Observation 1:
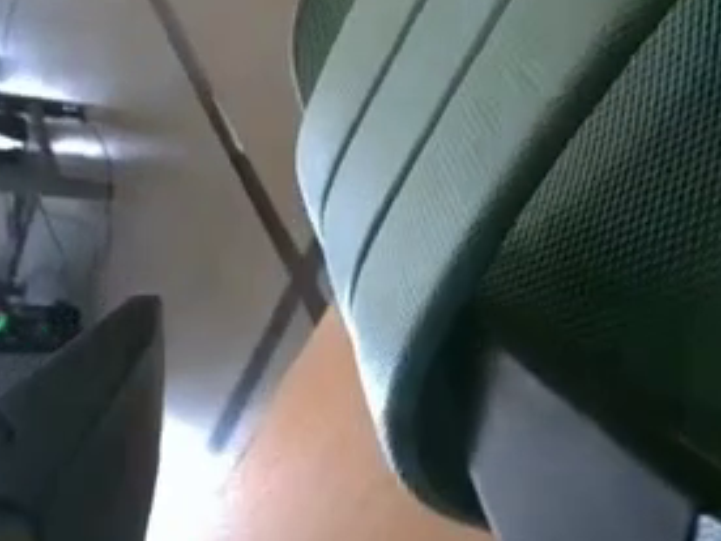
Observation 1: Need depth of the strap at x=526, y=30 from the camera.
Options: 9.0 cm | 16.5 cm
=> 9.0 cm
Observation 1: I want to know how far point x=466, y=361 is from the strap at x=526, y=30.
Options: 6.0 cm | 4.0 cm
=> 4.0 cm
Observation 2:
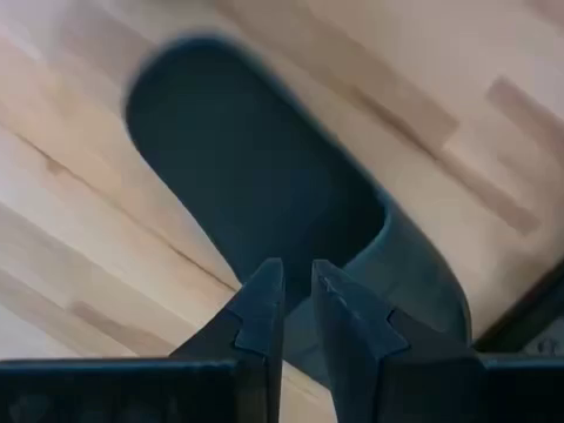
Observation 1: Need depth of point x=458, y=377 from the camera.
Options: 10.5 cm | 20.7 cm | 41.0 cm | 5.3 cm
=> 10.5 cm
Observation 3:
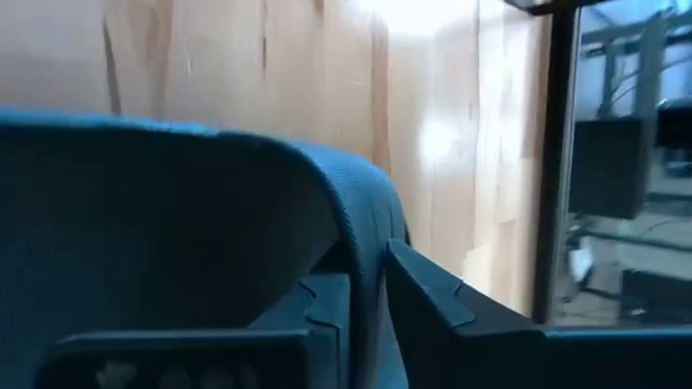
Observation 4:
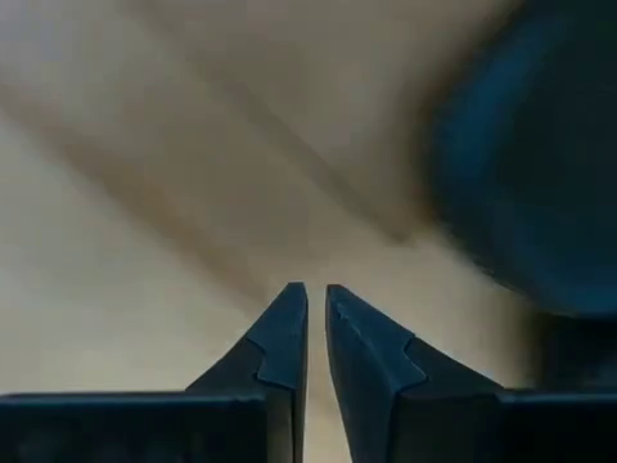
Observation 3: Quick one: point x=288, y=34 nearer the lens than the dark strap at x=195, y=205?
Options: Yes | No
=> No
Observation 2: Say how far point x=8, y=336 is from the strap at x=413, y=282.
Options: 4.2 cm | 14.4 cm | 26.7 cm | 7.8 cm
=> 26.7 cm
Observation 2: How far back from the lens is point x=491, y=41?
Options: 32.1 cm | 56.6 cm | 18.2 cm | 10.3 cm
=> 18.2 cm
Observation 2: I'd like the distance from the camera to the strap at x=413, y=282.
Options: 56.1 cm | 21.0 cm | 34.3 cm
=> 21.0 cm
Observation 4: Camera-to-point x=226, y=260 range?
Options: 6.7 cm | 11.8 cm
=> 11.8 cm
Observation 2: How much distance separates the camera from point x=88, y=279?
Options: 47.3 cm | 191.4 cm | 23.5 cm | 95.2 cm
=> 23.5 cm
